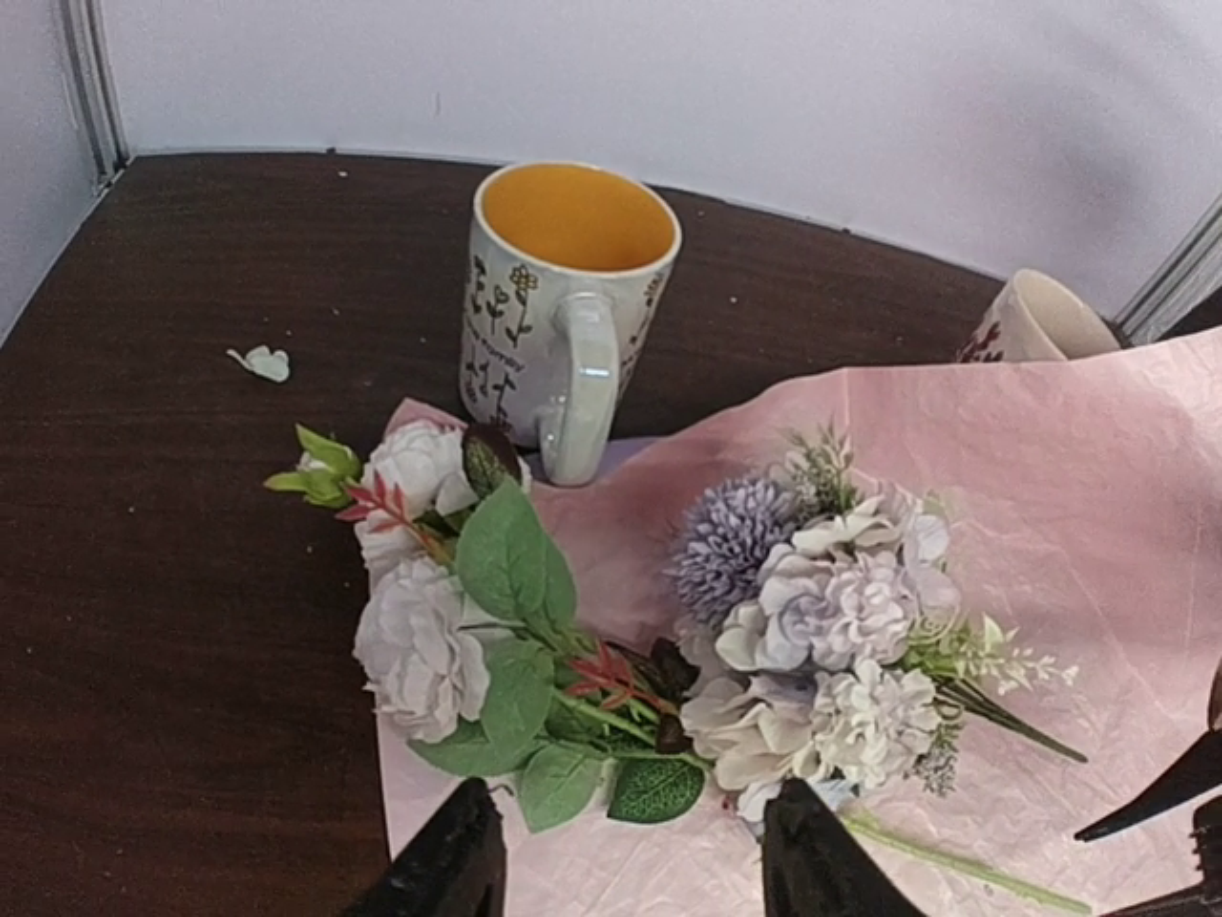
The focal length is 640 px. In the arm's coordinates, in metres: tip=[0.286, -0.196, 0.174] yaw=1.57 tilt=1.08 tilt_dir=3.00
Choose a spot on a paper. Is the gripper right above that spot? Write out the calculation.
Paper: at (1075, 472)
Going straight down, the gripper lands at: (522, 849)
Error right in the image ≈ 0.275 m
Error up in the image ≈ 0.171 m
Image right, in the arm's axes = (cos(yaw), sin(yaw)) = (cos(1.57), sin(1.57)) = (0.001, 1.000)
Image up, in the arm's axes = (-sin(yaw), cos(yaw)) = (-1.000, 0.001)
Move = error right × image right + error up × image up = 0.275 × (0.001, 1.000) + 0.171 × (-1.000, 0.001) = (-0.171, 0.275) m
Goal = tip + move = (0.286, -0.196) + (-0.171, 0.275) = (0.115, 0.079) m
Length of the move = √((-0.171)² + 0.275²) = 0.324 m
Lined up (within 0.02 m)? 0.324 ≥ 0.02, so no
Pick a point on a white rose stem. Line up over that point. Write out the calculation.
White rose stem: at (919, 851)
Going straight down, the gripper lands at: (522, 849)
Error right in the image ≈ 0.185 m
Error up in the image ≈ -0.007 m
Image right, in the arm's axes = (cos(yaw), sin(yaw)) = (cos(1.57), sin(1.57)) = (0.001, 1.000)
Image up, in the arm's axes = (-sin(yaw), cos(yaw)) = (-1.000, 0.001)
Move = error right × image right + error up × image up = 0.185 × (0.001, 1.000) + (-0.007) × (-1.000, 0.001) = (0.007, 0.185) m
Goal = tip + move = (0.286, -0.196) + (0.007, 0.185) = (0.293, -0.011) m
Length of the move = √(0.007² + 0.185²) = 0.185 m
Already lined up (within 0.02 m)? 0.185 ≥ 0.02, so no
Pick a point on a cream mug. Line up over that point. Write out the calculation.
Cream mug: at (575, 243)
Going straight down, the gripper lands at: (522, 849)
Error right in the image ≈ -0.011 m (as if seen from straight overhead; perspective puts the point's pixel right of the landing spot)
Error up in the image ≈ 0.255 m
Image right, in the arm's axes = (cos(yaw), sin(yaw)) = (cos(1.57), sin(1.57)) = (0.001, 1.000)
Image up, in the arm's axes = (-sin(yaw), cos(yaw)) = (-1.000, 0.001)
Move = error right × image right + error up × image up = -0.011 × (0.001, 1.000) + 0.255 × (-1.000, 0.001) = (-0.255, -0.011) m
Goal = tip + move = (0.286, -0.196) + (-0.255, -0.011) = (0.031, -0.207) m
Length of the move = √((-0.255)² + (-0.011)²) = 0.255 m
Already lined up (within 0.02 m)? 0.255 ≥ 0.02, so no
